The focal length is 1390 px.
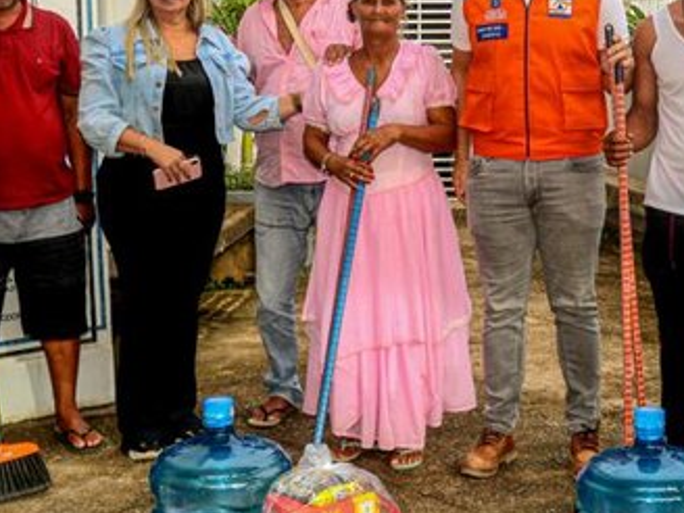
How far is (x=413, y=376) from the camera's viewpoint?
5078 millimetres

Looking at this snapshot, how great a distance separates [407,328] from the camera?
16.7ft

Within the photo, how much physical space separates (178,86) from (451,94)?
39.1 inches

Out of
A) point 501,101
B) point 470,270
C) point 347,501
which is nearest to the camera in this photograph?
point 347,501

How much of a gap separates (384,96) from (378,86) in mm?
51

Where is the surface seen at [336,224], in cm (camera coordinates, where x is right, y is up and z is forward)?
(-2, 12, 520)

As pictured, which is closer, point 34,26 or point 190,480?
point 190,480

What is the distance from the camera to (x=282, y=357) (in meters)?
5.82

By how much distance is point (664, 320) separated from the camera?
4.70 meters

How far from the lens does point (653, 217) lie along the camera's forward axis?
465cm

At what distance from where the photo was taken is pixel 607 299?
8.77 meters

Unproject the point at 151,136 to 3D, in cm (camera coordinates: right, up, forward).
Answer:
(-69, 44, 518)

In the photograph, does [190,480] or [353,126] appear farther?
[353,126]

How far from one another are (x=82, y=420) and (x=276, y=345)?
81 centimetres

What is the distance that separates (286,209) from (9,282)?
122 centimetres

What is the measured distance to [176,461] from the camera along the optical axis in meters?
3.70

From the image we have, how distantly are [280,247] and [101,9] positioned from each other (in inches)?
55.6

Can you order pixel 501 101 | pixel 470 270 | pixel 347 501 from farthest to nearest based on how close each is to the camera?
pixel 470 270 → pixel 501 101 → pixel 347 501

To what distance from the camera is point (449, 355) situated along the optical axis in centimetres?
518

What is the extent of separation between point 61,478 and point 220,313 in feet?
10.6

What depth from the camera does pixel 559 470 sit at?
5026 mm

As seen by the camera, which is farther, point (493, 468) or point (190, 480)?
point (493, 468)

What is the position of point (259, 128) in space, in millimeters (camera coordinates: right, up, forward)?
(-307, 487, 5343)
